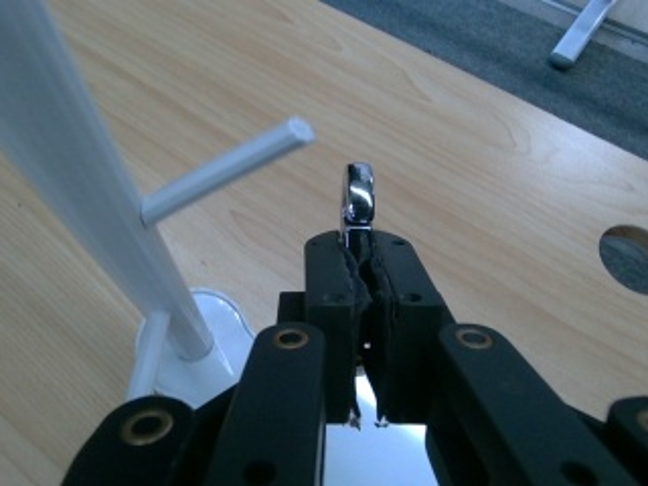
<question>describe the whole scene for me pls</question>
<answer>A black gripper with its jaws nearly closed is holding a small shiny metal piece over a light wood-grain tabletop. To the left, a pale post with pegs sticking out stands on a light-coloured base. There's a round hole in the tabletop at the right, and dark carpet and a metal leg show past the table edge at the top right.</answer>
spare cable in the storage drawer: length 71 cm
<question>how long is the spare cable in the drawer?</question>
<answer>71 cm</answer>
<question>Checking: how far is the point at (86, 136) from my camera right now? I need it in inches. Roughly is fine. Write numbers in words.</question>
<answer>Three inches.</answer>
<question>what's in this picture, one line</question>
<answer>A black robot gripper holding a small shiny metal item above a wood-grain table, next to a pale stand with pegs.</answer>
